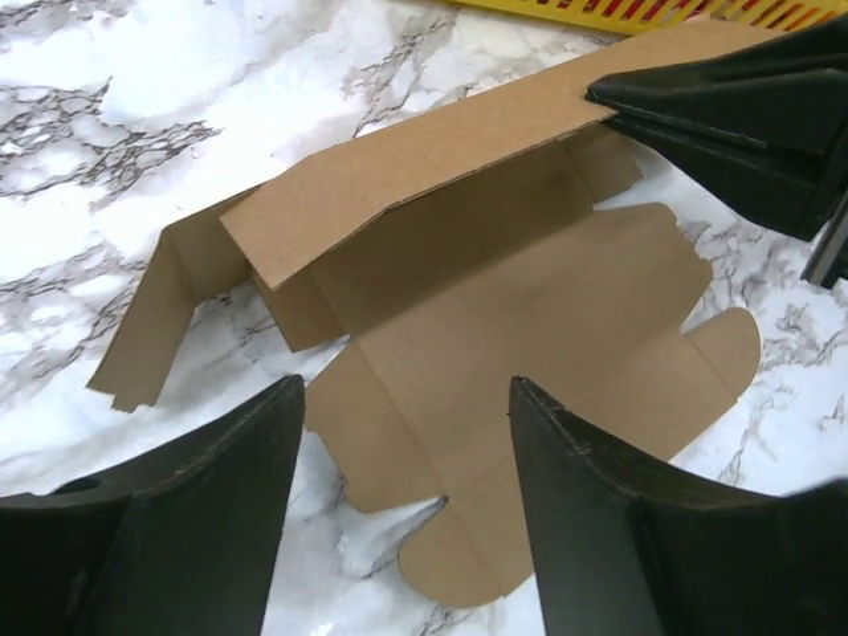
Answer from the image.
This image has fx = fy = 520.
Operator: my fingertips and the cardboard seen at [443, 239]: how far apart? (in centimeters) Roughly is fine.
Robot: 15cm
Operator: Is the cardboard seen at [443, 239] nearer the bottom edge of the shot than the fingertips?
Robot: no
